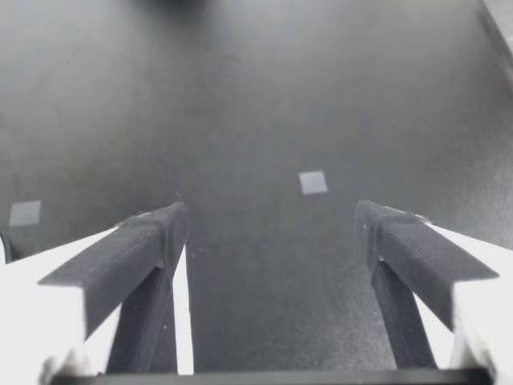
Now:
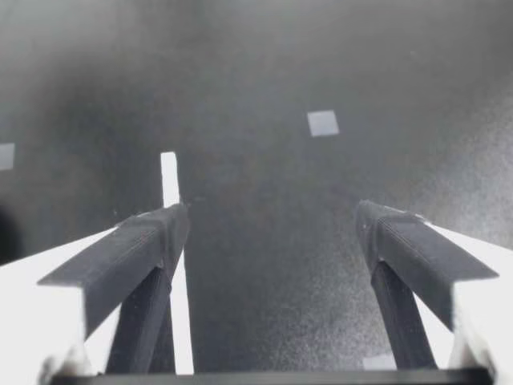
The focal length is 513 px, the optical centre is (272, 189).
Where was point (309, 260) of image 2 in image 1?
[300, 304]
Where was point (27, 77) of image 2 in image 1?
[53, 143]
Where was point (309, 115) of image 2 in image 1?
[301, 175]
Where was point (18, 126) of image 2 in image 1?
[43, 186]
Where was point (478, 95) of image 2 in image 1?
[451, 157]
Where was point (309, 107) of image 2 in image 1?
[301, 168]
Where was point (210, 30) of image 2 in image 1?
[213, 101]
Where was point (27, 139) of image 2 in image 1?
[51, 197]
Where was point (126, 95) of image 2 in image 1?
[139, 159]
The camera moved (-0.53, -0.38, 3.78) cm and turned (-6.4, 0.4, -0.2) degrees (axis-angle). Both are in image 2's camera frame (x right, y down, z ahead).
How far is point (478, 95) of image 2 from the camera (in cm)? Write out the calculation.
In image 1: (451, 157)
Lens distortion: small
With the camera's turn undone = (451, 157) rotated by (6.4, -0.4, 0.2) degrees = (450, 100)
Parallax in x = 450 − 478 = -28 px
Pixels from centre = 450 − 272 = 178 px
Depth = (focal length × move right − pixels from centre × move ahead) ÷ parallax = (513 × (-0.53) − 178 × 3.78) ÷ (-28) = (-271.89 − 672.84) ÷ (-28) = -944.73 ÷ (-28) = 33.7 cm
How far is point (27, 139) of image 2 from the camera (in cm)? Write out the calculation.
In image 1: (51, 197)
Lens distortion: small
With the camera's turn undone = (51, 197) rotated by (6.4, -0.4, 0.2) degrees = (46, 139)
Parallax in x = 46 − 27 = 19 px
Pixels from centre = 46 − 272 = -226 px
Depth = (focal length × move right − pixels from centre × move ahead) ÷ parallax = (513 × (-0.53) − (-226) × 3.78) ÷ 19 = (-271.89 − (-854.28)) ÷ 19 = 582.39 ÷ 19 = 30.7 cm
